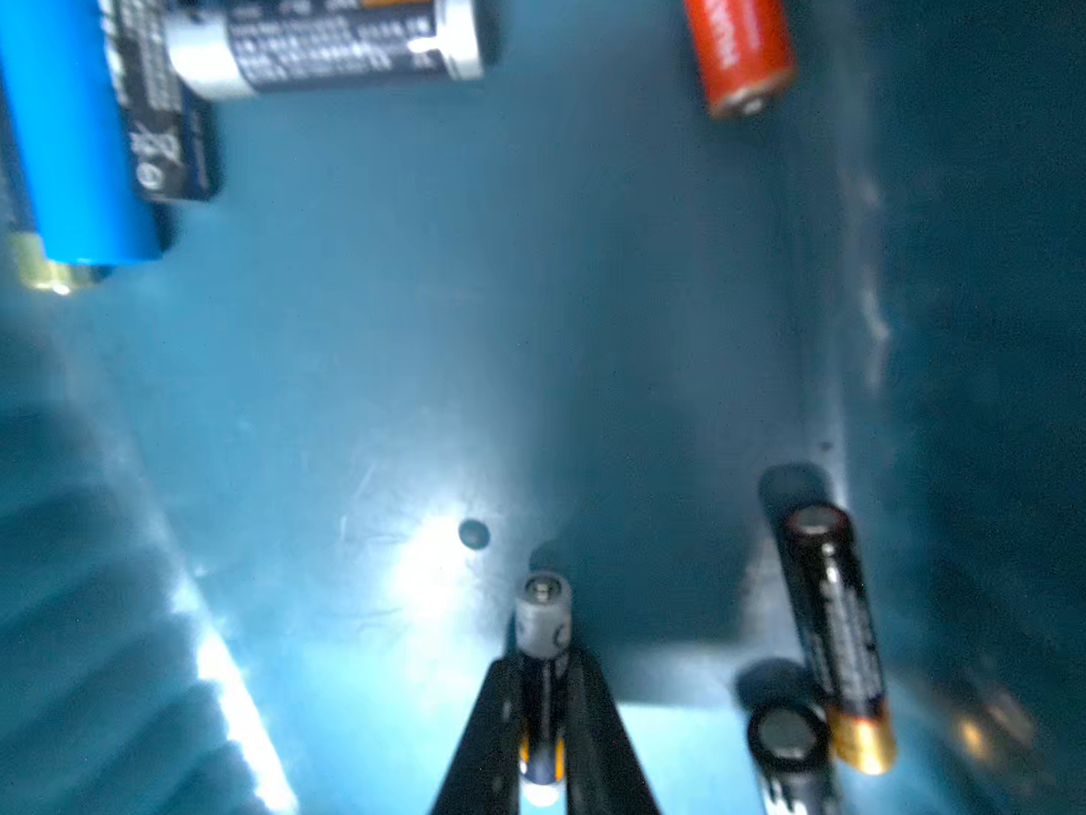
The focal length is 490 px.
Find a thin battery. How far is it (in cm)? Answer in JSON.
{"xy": [345, 36], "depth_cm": 6.2}
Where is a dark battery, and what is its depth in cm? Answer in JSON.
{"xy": [826, 588], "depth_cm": 8.2}
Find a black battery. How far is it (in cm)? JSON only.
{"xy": [165, 114], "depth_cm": 6.8}
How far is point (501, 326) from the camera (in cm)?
7.8
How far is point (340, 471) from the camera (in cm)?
8.9
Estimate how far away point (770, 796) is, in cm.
9.5
